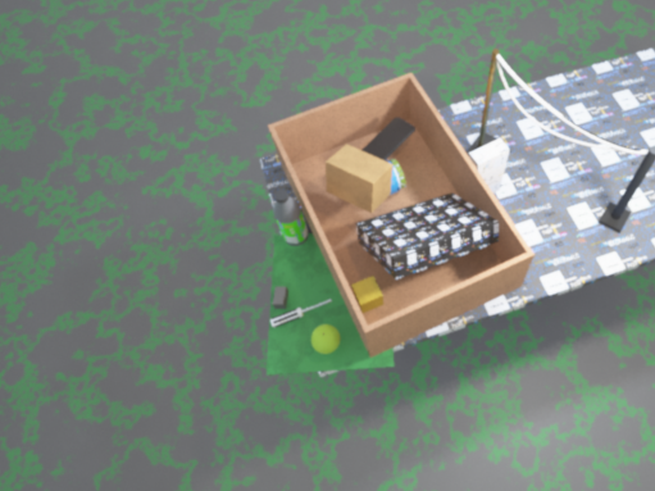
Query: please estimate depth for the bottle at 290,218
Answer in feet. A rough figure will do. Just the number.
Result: 4
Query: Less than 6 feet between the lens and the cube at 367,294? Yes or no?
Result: yes
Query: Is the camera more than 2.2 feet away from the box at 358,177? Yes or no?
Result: yes
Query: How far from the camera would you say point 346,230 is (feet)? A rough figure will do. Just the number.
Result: 5
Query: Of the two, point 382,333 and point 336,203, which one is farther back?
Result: point 336,203
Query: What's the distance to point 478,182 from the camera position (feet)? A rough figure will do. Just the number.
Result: 4
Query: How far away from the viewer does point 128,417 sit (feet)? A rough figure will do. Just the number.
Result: 6
